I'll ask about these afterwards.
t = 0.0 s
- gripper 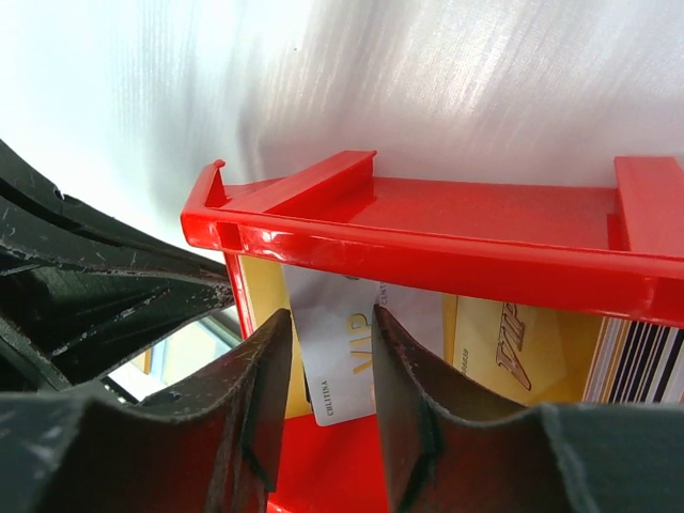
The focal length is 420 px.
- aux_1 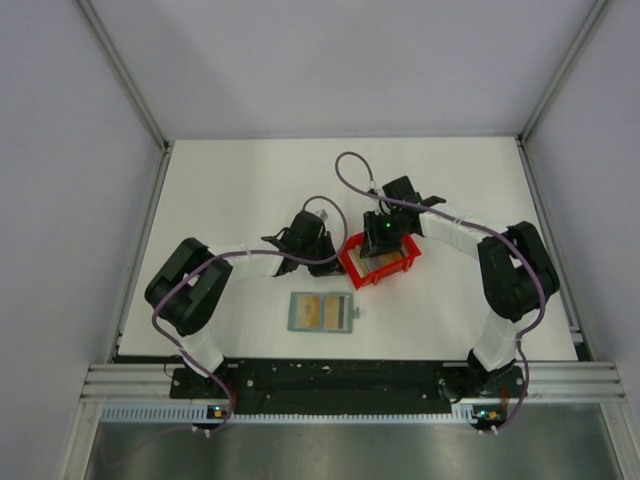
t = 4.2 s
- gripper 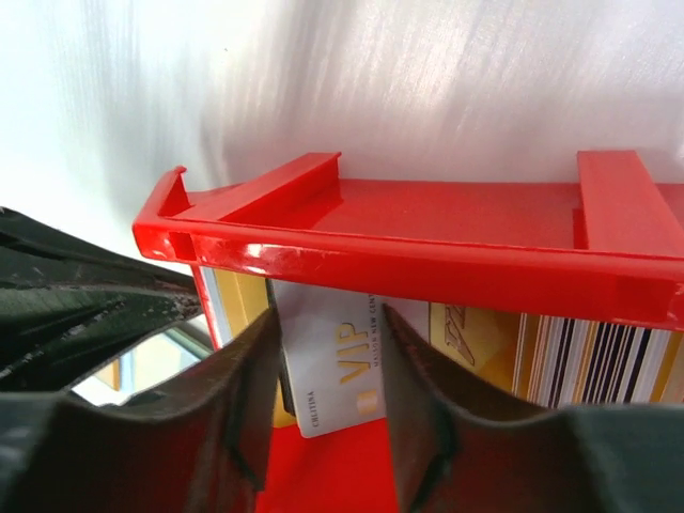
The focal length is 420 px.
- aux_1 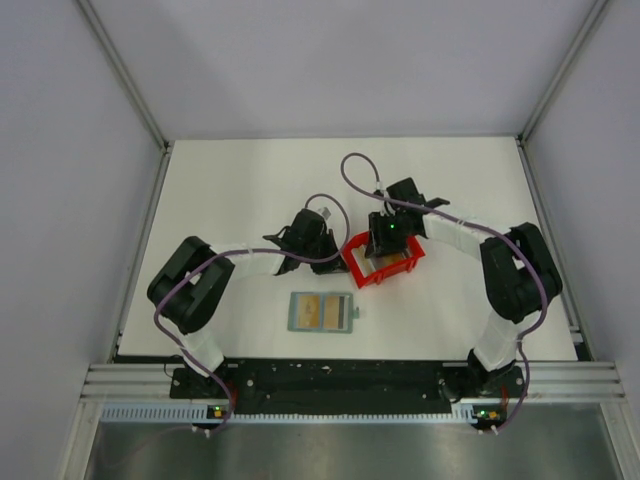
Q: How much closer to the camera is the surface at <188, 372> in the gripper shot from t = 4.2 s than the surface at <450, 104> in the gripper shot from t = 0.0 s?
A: 4.9 centimeters.
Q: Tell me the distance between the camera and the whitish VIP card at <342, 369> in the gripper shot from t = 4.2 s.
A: 14.9 centimeters.
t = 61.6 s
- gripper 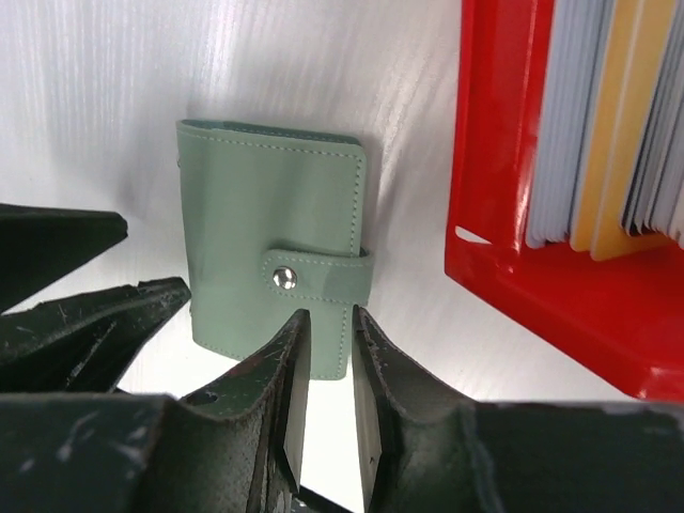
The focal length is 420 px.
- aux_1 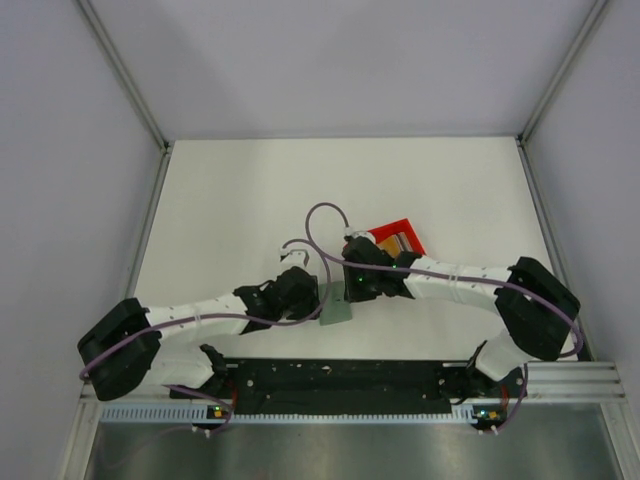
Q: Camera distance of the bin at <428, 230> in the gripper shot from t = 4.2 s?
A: 10.1 centimeters.
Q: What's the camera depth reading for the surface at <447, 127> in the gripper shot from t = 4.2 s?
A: 13.5 centimeters.
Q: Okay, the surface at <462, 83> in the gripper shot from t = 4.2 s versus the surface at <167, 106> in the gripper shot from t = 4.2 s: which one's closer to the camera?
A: The surface at <462, 83> in the gripper shot from t = 4.2 s.
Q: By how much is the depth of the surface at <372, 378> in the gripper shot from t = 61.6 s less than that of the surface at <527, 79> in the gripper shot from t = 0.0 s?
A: 3.6 centimeters.
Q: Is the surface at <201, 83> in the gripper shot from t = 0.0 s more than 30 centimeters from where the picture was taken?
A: No.
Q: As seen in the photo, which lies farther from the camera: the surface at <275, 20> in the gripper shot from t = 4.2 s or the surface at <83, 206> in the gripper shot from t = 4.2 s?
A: The surface at <83, 206> in the gripper shot from t = 4.2 s.
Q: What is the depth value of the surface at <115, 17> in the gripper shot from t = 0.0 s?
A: 19.0 centimeters.
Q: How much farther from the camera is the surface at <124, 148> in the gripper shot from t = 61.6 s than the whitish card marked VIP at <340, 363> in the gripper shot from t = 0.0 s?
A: 3.6 centimeters.
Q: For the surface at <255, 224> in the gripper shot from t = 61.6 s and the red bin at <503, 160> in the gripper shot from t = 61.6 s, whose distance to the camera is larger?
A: The surface at <255, 224> in the gripper shot from t = 61.6 s.
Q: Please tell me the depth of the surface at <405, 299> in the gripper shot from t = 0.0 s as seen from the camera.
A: 14.3 centimeters.
